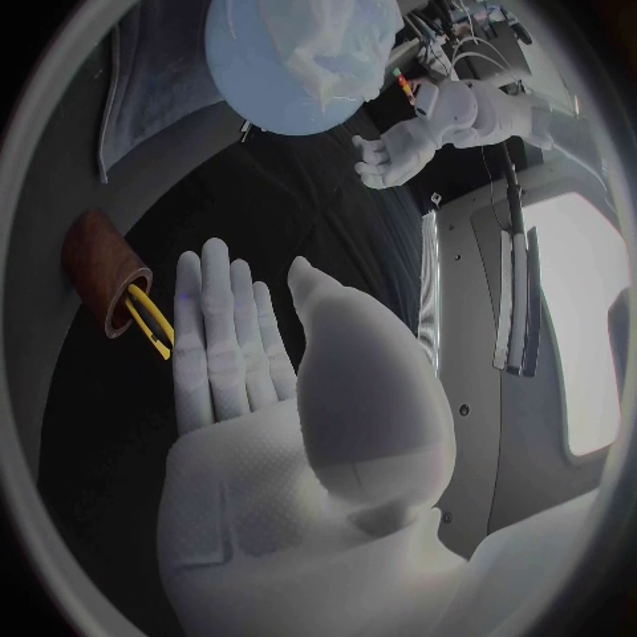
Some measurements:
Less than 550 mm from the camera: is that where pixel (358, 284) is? No
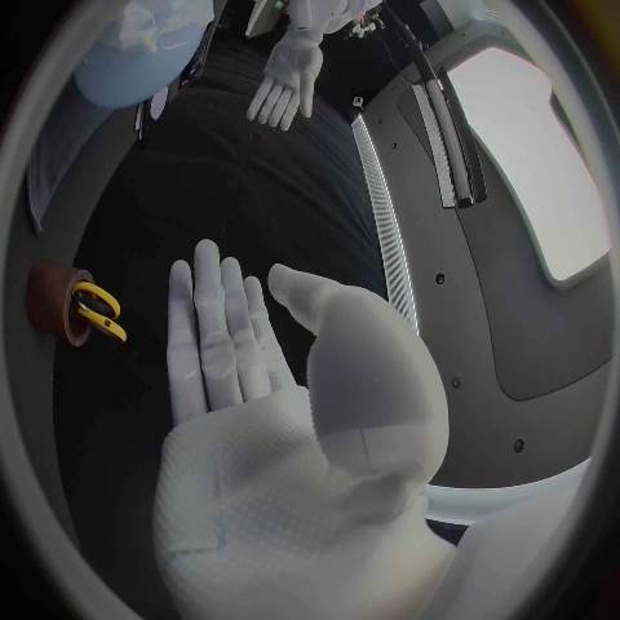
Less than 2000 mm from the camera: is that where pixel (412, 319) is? Yes
